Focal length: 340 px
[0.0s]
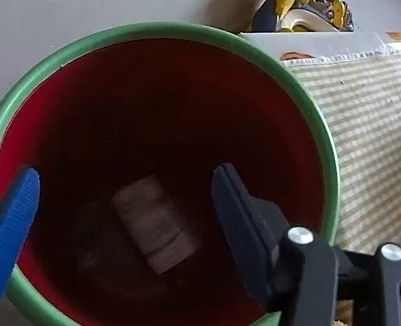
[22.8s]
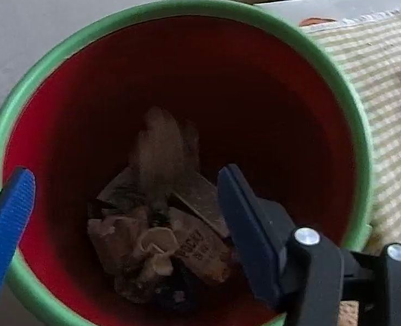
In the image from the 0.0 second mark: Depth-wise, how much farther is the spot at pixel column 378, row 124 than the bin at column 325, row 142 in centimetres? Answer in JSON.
{"result_cm": 8.6}
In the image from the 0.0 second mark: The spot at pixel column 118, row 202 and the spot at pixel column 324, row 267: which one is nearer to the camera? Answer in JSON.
{"result": "spot at pixel column 324, row 267"}
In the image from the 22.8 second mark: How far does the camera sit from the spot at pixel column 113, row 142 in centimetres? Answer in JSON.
{"result_cm": 32.7}
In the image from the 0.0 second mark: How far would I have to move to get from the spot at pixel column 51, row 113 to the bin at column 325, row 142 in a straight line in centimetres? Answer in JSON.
{"result_cm": 21.2}
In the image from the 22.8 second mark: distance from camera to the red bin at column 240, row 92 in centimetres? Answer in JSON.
{"result_cm": 28.1}
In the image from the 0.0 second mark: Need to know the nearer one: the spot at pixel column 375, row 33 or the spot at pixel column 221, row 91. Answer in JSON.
{"result": "spot at pixel column 221, row 91"}
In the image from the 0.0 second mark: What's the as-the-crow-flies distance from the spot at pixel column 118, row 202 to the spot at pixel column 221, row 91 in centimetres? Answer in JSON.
{"result_cm": 18.4}
